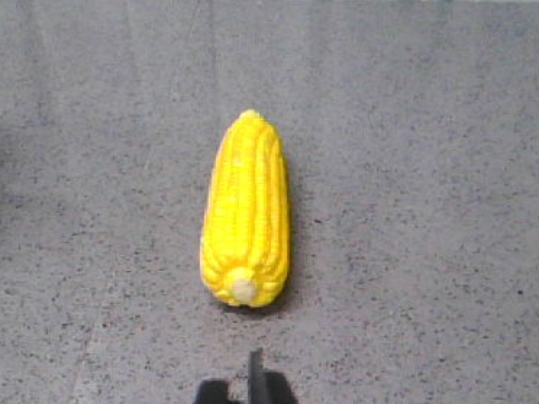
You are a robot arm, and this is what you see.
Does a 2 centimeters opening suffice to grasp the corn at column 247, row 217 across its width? no
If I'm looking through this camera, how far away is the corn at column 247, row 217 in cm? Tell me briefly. That's 38.8 centimeters.
